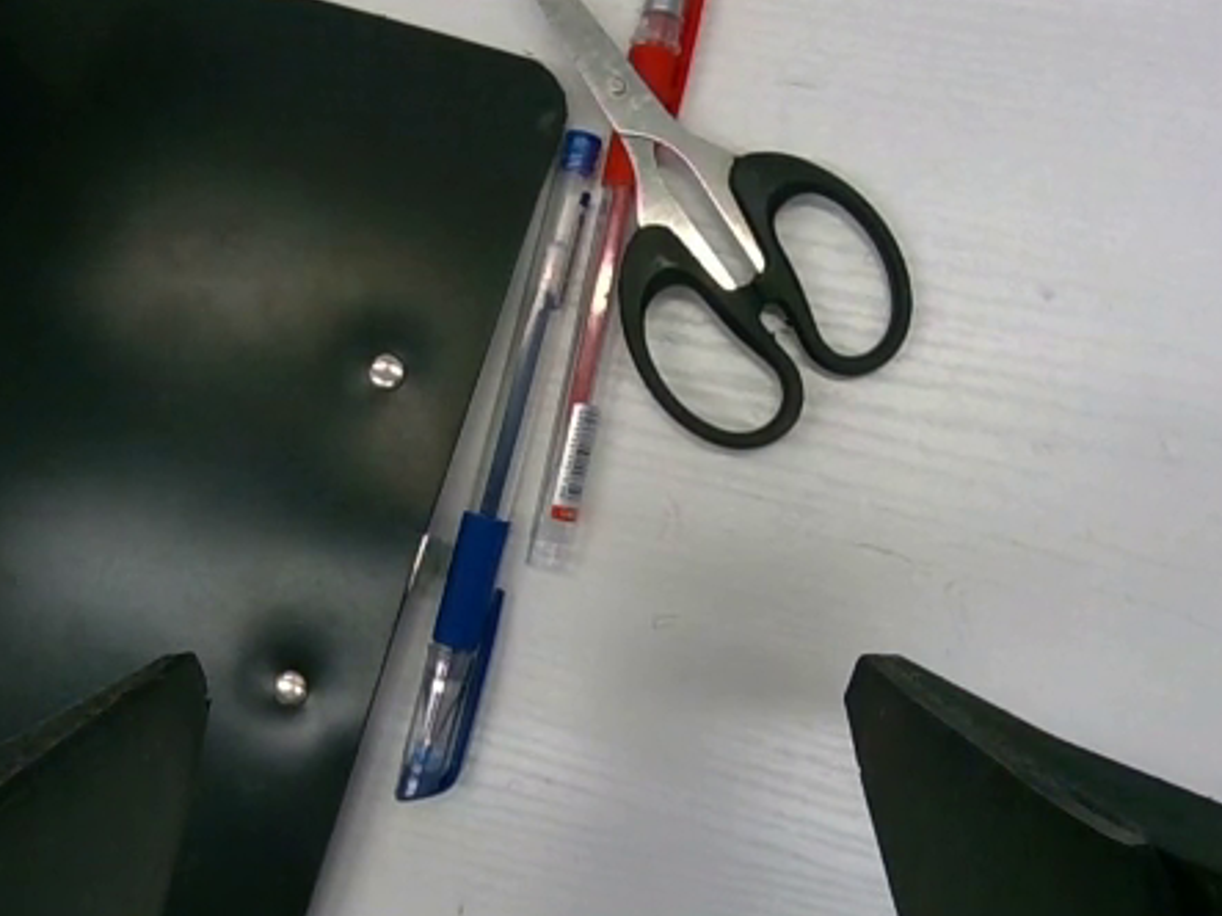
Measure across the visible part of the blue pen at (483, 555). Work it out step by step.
Real size ≈ 14.8 cm
Edges: (423, 798), (589, 134)
Apparent size = sqrt((589 - 423)^2 + (798 - 134)^2) = 684 px
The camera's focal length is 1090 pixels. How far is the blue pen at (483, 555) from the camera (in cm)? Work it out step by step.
Distance = focal length * real size / apparent size = 1090 * 14.8 / 684 = 23.6 cm
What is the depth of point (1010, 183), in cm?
22.1
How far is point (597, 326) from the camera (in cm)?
23.0
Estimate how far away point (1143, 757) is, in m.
0.22
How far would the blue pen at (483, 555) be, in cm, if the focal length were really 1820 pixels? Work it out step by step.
Distance = focal length * real size / apparent size = 1820 * 14.8 / 684 = 39.4 cm
